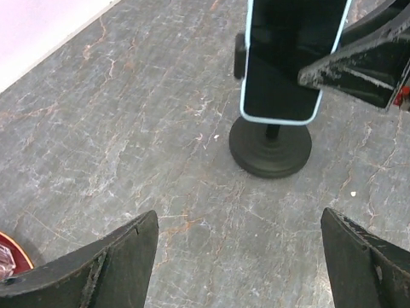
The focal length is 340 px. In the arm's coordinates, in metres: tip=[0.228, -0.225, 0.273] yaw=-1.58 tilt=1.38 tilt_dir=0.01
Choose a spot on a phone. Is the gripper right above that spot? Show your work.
Phone: pixel (294, 42)
Going straight down, the gripper lands at: (262, 302)
Gap right in the picture ≈ 0.038 m
Gap up in the picture ≈ 0.174 m
Picture right, in the arm's axes = (cos(yaw), sin(yaw)) = (cos(-1.58), sin(-1.58)) = (-0.009, -1.000)
Picture up, in the arm's axes = (-sin(yaw), cos(yaw)) = (1.000, -0.009)
Move = gap right × picture right + gap up × picture up = 0.038 × (-0.009, -1.000) + 0.174 × (1.000, -0.009) = (0.174, -0.040) m
Goal = tip + move = (0.228, -0.225) + (0.174, -0.040) = (0.402, -0.265) m
Distance to move = √(0.174² + (-0.040)²) = 0.179 m
Lined up (within 0.02 m)? 0.179 ≥ 0.02, so no
